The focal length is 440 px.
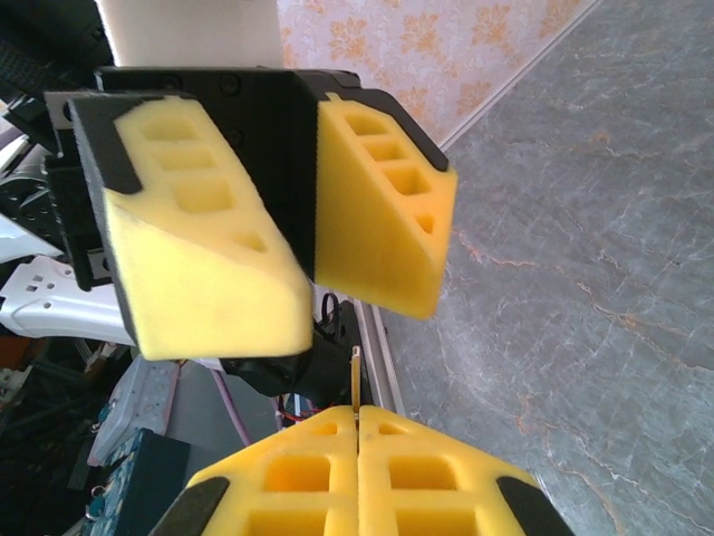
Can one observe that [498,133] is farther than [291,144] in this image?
Yes

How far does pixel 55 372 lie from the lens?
298.1 cm

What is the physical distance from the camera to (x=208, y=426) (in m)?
0.646

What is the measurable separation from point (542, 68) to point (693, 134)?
0.218 meters

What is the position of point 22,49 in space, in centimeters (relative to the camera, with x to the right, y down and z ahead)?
(-12.1, -7.6, 15.4)

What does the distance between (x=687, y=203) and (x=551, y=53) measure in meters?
0.282

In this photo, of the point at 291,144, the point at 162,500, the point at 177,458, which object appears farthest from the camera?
the point at 177,458

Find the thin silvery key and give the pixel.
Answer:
[357, 380]

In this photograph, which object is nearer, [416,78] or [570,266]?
[570,266]

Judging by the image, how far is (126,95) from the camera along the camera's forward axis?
0.097 m

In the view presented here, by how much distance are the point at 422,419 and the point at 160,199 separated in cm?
34.1

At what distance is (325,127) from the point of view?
116 millimetres

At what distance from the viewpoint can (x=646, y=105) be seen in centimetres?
36.4

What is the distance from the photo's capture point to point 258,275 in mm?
71

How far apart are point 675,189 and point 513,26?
0.370m

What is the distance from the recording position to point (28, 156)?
0.217 metres

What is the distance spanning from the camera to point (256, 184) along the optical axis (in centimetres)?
14.1

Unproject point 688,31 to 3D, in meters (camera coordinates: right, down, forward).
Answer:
(0.280, -0.199, 0.370)
